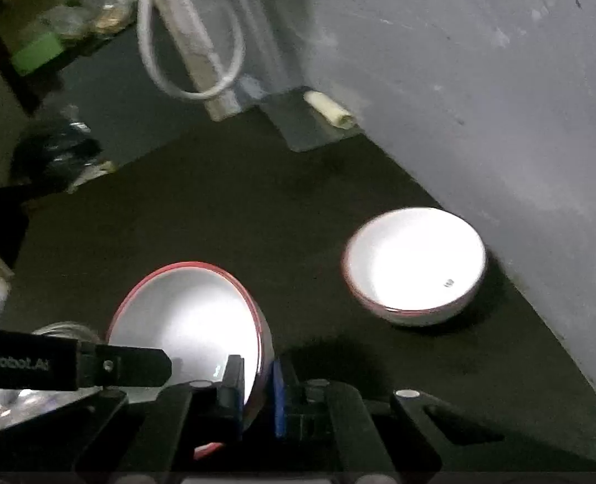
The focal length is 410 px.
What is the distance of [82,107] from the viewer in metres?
1.014

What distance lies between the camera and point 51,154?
147.1cm

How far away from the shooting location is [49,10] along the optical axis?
140.4cm

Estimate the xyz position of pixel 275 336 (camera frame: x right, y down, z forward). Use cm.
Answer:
(-1.4, 6.3, 27.2)

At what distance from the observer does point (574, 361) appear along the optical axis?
196 mm

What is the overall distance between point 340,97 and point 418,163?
16.6 cm

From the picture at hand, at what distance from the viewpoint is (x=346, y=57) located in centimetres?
36.6

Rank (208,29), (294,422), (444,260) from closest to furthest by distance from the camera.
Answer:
(294,422) → (444,260) → (208,29)

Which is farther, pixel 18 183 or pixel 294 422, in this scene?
pixel 18 183

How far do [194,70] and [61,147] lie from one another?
1055 millimetres

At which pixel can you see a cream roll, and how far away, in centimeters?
(329, 110), 45.2 centimeters

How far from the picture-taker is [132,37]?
3.157 ft

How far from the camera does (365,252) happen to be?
0.854ft

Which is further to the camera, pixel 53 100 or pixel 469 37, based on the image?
pixel 53 100

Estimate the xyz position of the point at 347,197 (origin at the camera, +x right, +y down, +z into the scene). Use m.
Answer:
(0.043, -0.039, 0.357)

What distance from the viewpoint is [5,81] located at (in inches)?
58.19

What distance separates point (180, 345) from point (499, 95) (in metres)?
0.200

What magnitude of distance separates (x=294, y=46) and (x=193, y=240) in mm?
317
